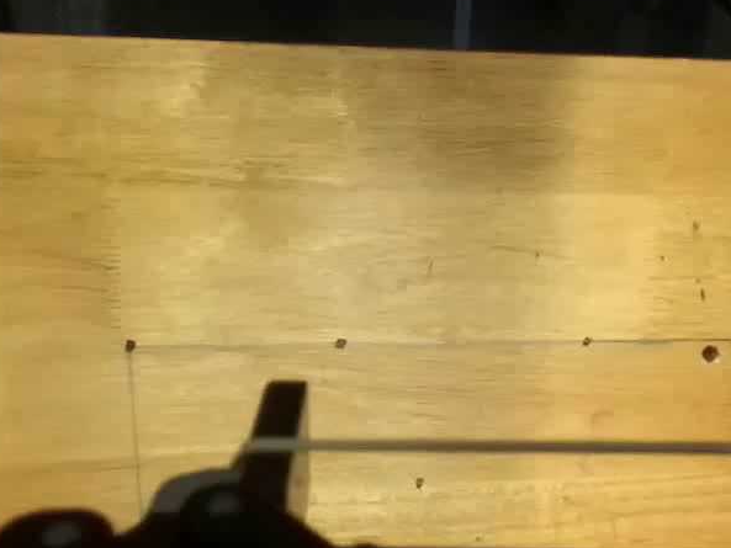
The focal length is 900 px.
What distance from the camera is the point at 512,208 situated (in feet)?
1.465

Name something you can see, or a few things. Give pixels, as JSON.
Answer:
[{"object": "rubber band", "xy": [551, 447]}]

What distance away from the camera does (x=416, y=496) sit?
0.476 meters

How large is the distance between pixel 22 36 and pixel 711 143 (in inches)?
12.99

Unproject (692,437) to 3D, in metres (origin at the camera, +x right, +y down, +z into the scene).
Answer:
(0.178, 0.089, 0.488)

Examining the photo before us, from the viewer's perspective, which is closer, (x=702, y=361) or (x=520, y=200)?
(x=520, y=200)

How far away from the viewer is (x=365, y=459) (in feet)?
1.535

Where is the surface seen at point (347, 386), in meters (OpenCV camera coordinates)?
(-0.009, 0.057, 0.458)

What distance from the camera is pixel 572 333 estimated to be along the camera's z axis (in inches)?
18.32

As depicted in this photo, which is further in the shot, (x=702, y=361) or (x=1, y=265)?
(x=702, y=361)

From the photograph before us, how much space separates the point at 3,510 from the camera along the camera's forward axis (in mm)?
454

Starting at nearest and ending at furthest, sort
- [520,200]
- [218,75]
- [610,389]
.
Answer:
[218,75] < [520,200] < [610,389]

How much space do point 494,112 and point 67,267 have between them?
0.216 meters

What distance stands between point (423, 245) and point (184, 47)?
0.478 ft

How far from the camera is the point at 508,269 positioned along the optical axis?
0.453 metres

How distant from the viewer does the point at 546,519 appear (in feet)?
1.601

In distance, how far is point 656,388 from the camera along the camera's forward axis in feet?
1.569

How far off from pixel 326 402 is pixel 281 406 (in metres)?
0.316
